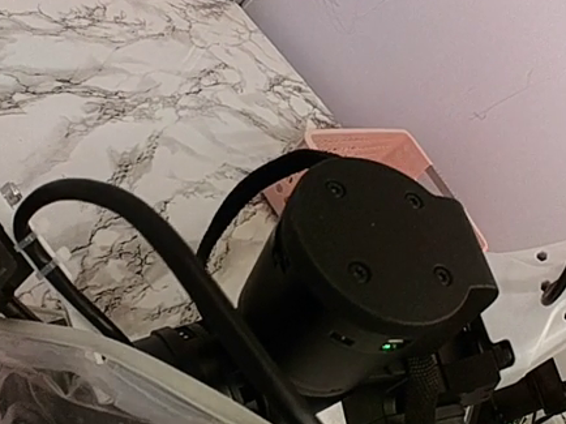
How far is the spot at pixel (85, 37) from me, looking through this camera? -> Looks like 41.2 centimetres.
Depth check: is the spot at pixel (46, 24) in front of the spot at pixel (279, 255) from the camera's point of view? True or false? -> false
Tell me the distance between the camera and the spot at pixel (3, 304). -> The camera is 10.9 centimetres from the spot at pixel (3, 304).
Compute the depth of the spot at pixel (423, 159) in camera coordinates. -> About 61.0 centimetres.
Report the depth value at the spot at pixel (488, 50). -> Somewhere near 58.9 centimetres.
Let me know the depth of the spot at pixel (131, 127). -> 38.1 centimetres or so.
